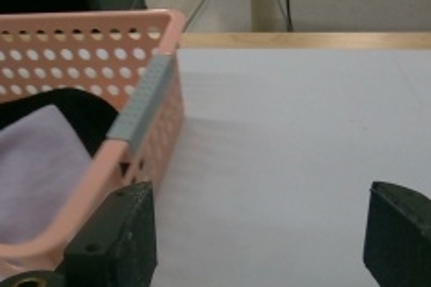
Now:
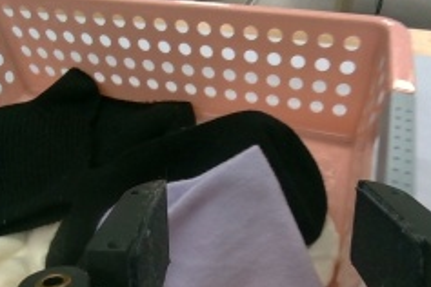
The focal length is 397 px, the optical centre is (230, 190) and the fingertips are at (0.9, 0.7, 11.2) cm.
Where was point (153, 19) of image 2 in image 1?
[2, 32]
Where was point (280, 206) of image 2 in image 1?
[78, 148]
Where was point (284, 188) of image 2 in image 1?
[80, 135]
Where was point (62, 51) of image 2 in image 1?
out of view
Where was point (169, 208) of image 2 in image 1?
out of view
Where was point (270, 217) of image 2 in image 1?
[69, 157]
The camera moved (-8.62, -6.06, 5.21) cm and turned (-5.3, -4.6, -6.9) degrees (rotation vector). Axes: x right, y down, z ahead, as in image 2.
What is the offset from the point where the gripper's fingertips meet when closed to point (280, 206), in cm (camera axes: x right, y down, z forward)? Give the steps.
Same point in image 1: (78, 148)
Lens distortion: small
Without the rotation = (78, 148) rotated by (5.3, 4.6, 6.9) degrees = (120, 96)
Disparity in x = 120 - 280 = -160 px
Pixels from centre = 120 - 230 = -110 px
Depth = (focal length * move right - pixels from centre * move ahead) / disparity = (397 * (-8.62) - (-110) * 5.21) / (-160) = (-3422.14 - (-573.1)) / (-160) = -2849.04 / (-160) = 17.8 cm
Right of the camera = (x - centre x) * depth / focal length = (280 - 230) * 17.8 / 397 = 2.2 cm
Down from the camera = (y - centre y) * depth / focal length = (206 - 190) * 17.8 / 397 = 0.7 cm
From the fingertips = (right, down, depth) - fingertips = (2.2, 0.7, 17.8) - (0.9, 0.7, 11.2) = (1.3, 0.0, 6.6) cm
Between the fingers? no
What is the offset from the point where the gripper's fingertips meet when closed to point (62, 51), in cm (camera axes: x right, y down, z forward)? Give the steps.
Same point in image 1: out of view, so can't triangulate
Depth: about 29.0 cm
Right of the camera = (x - centre x) * depth / focal length = (62 - 230) * 29.0 / 397 = -12.3 cm
Down from the camera = (y - centre y) * depth / focal length = (51 - 190) * 29.0 / 397 = -10.2 cm
From the fingertips = (right, down, depth) - fingertips = (-12.3, -10.2, 29.0) - (0.9, 0.7, 11.2) = (-13.2, -10.9, 17.8) cm
Between the fingers? no
